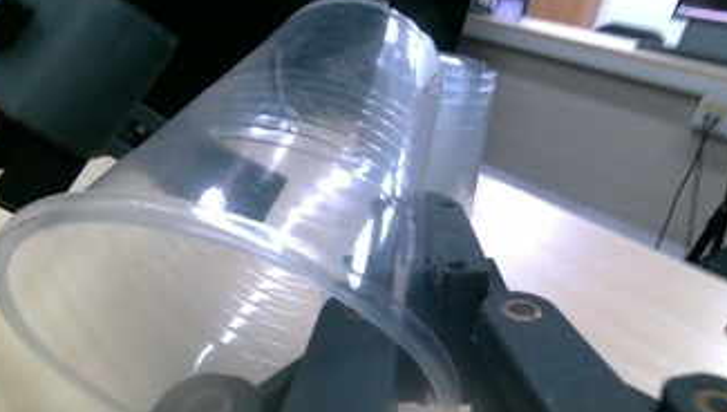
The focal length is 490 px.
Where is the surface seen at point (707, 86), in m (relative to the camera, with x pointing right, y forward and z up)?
(0.889, 1.229, 0.309)

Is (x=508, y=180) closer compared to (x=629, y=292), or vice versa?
(x=629, y=292)

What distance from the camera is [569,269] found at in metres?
0.42

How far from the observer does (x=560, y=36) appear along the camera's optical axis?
145.9 centimetres

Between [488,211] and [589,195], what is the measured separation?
3.826 ft

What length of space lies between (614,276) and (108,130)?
439 mm

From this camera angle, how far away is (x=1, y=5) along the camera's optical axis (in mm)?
74

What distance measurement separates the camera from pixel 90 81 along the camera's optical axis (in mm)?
74

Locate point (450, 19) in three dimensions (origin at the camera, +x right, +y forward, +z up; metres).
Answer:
(0.245, 1.352, 0.524)

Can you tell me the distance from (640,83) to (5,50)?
1.55m

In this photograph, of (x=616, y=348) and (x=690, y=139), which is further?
(x=690, y=139)

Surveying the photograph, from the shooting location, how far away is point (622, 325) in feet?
1.19

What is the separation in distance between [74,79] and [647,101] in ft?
5.06

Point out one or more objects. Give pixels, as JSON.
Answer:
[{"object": "clear plastic cup", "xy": [231, 225]}]

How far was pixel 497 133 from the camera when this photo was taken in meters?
1.69

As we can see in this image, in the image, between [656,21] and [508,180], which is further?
[656,21]

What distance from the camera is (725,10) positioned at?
1402 millimetres

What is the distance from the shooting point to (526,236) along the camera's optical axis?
0.47 metres
